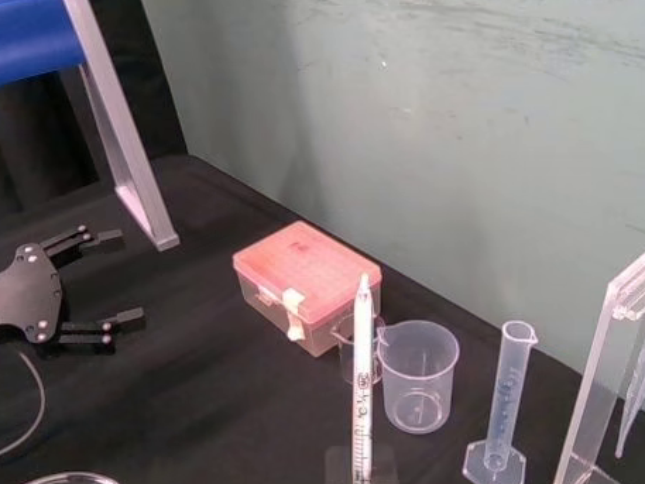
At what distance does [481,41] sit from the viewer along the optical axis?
67.9 cm

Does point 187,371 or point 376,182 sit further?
point 376,182

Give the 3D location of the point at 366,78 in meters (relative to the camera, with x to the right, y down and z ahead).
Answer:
(0.068, -0.255, 0.875)

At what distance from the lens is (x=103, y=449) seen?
0.420 meters

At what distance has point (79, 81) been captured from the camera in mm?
899

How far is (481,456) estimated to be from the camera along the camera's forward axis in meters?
0.377

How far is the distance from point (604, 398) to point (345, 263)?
246 millimetres

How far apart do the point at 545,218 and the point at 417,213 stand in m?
0.244

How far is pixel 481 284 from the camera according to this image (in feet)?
2.878

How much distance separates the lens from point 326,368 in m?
0.464

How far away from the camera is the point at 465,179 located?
805 mm

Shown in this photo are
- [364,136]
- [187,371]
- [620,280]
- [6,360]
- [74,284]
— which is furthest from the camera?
[364,136]

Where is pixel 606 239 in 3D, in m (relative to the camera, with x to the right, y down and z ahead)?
(0.341, -0.003, 0.663)

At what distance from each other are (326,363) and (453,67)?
45.3cm

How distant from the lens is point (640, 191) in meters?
0.604

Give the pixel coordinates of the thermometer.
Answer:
(360,388)

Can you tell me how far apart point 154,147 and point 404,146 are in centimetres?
43.4

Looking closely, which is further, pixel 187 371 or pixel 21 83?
pixel 21 83
